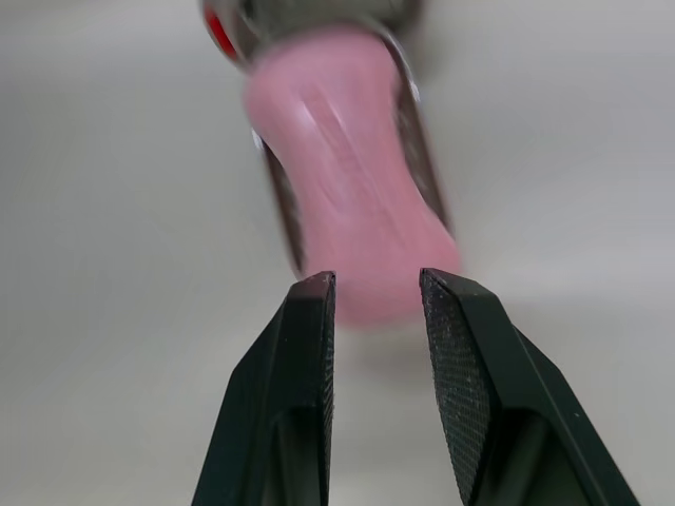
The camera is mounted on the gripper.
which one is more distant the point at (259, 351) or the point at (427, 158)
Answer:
The point at (427, 158)
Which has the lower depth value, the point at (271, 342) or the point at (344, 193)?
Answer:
The point at (271, 342)
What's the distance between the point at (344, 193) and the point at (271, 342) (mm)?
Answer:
58 millimetres
